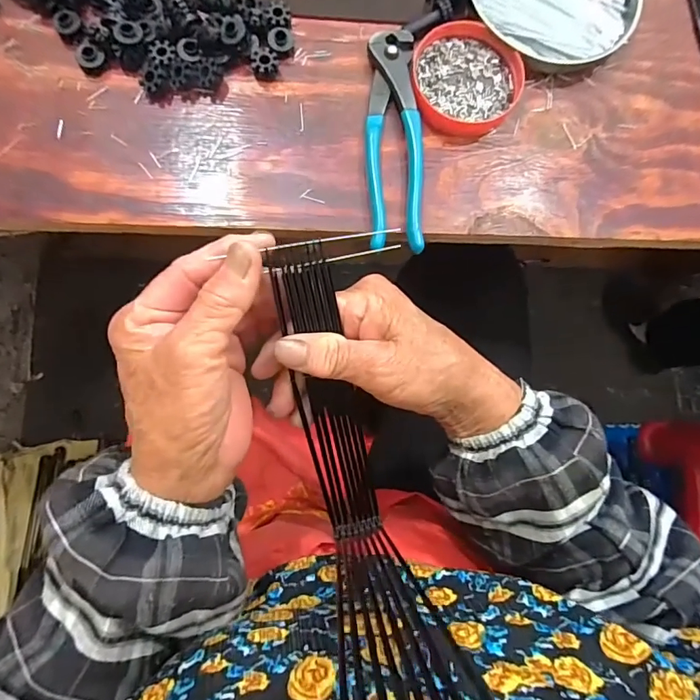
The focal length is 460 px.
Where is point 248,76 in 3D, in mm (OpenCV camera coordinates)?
(-74, -200, 334)

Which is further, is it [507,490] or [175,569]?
[507,490]

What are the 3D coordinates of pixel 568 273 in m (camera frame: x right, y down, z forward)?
(0.548, -0.193, 1.142)

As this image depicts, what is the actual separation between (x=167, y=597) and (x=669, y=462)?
1204mm

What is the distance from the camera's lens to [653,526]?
28.2cm

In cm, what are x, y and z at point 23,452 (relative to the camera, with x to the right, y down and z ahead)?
(-68.7, 21.5, 96.0)

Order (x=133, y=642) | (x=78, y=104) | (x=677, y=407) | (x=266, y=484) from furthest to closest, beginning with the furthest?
(x=677, y=407) > (x=266, y=484) > (x=78, y=104) > (x=133, y=642)

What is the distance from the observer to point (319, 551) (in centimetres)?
33.5

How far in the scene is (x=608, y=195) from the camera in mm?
341

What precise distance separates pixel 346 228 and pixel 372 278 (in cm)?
8.8

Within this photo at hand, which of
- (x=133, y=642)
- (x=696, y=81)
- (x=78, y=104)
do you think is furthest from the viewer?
(x=696, y=81)

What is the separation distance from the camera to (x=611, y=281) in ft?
3.65

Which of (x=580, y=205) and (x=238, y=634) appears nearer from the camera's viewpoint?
(x=238, y=634)

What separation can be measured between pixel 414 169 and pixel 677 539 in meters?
0.29

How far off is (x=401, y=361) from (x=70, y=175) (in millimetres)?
265

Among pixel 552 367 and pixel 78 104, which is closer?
pixel 78 104

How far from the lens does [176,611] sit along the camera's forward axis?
211mm

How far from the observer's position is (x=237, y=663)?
0.20 metres

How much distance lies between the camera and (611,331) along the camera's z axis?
1138 millimetres

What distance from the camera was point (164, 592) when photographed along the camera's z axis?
205 millimetres

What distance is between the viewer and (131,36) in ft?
1.02

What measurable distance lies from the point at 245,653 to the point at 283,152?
0.30 m

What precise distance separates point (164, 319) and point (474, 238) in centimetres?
21.9
